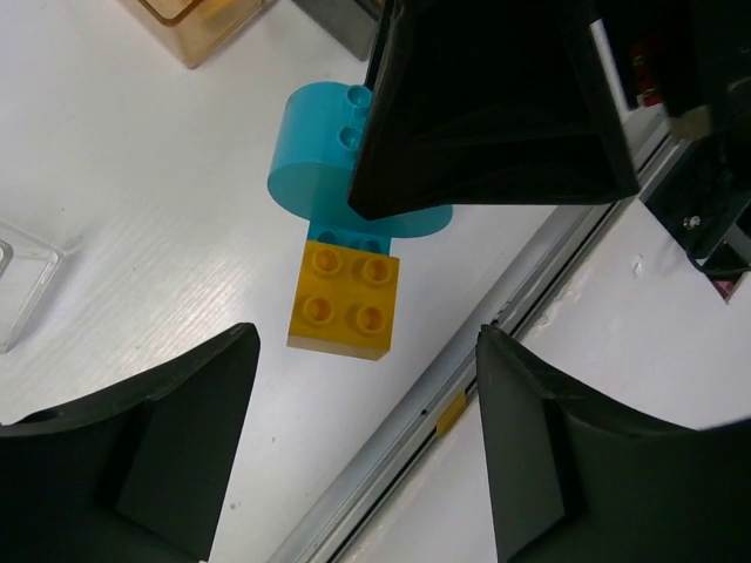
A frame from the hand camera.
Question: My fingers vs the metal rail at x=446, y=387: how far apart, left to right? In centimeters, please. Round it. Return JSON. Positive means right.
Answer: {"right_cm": 6}

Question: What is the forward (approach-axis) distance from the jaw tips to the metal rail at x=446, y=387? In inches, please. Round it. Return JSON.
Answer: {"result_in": 3}

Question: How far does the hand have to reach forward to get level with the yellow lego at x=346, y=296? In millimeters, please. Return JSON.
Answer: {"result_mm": 6}

